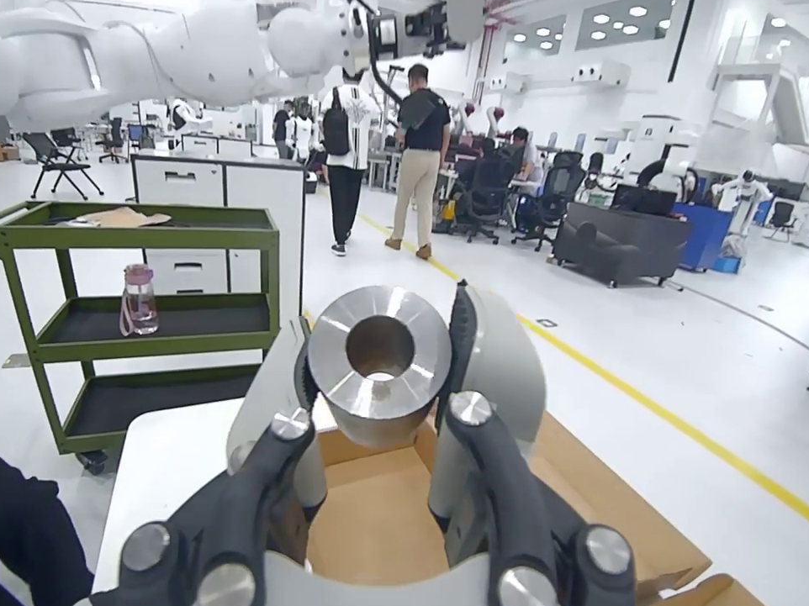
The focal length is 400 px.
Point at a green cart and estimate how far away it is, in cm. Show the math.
Position in the image: (81, 334)
Opposite edges: (27, 352), (278, 243)
Apparent span = sqrt((278 - 27)^2 + (352 - 243)^2) = 274 px
Real span ≈ 70.6 cm
Distance = focal length * real span / apparent span = 400 * 70.6 / 274 = 103.1 cm
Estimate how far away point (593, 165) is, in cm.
334.7
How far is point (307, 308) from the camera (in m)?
2.335
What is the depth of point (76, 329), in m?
1.161
